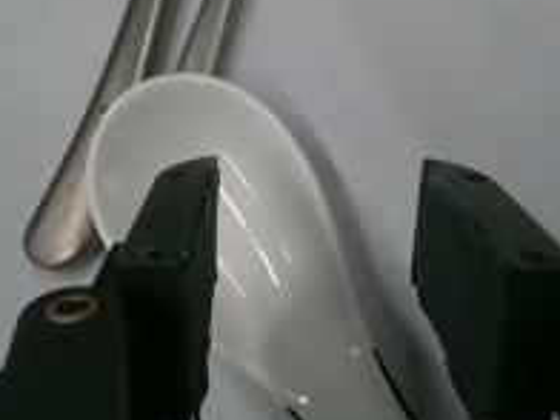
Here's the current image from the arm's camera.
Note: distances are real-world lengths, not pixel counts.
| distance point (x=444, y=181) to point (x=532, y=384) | 3 cm |
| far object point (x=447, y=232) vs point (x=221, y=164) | point (x=221, y=164) |
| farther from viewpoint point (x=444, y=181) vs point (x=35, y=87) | point (x=35, y=87) |
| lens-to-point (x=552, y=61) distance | 13 cm |
